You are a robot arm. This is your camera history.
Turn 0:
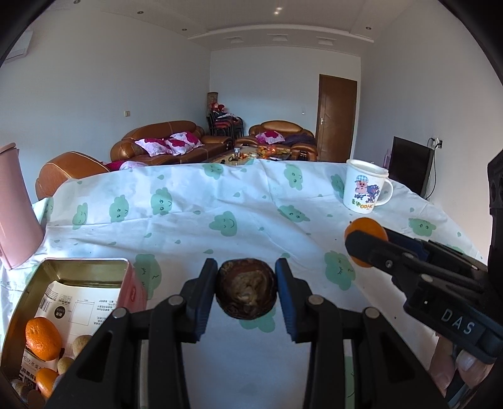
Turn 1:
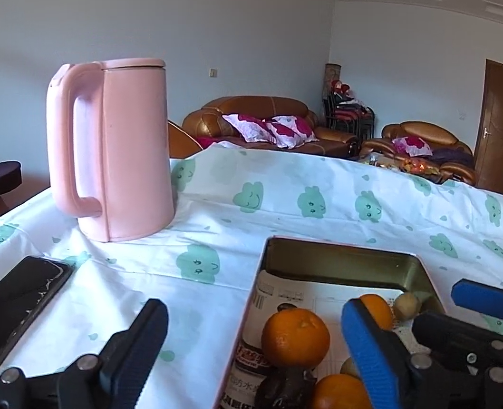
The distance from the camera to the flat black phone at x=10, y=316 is 0.17m.
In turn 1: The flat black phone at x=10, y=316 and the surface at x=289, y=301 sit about 0.25m from each other.
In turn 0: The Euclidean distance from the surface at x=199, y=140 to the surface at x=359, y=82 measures 3.70m.
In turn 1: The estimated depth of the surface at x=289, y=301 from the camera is 0.24m.
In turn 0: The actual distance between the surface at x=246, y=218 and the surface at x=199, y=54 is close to 4.71m.
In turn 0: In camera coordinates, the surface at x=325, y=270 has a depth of 0.21m.
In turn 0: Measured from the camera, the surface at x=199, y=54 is 3.12m away.
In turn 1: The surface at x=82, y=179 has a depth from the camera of 0.30m.
